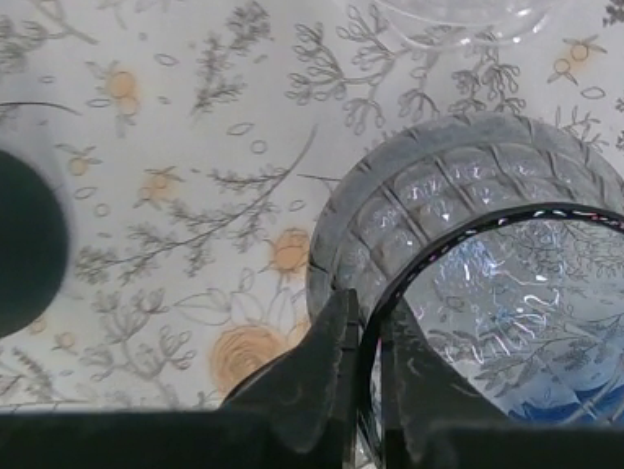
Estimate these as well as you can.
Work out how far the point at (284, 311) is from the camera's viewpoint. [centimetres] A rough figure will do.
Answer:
29
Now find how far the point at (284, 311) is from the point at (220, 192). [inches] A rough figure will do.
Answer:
2
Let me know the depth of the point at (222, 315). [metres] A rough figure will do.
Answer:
0.29
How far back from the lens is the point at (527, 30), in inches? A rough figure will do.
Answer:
10
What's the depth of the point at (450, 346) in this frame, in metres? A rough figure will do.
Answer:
0.16
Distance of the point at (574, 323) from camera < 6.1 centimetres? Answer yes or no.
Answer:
no
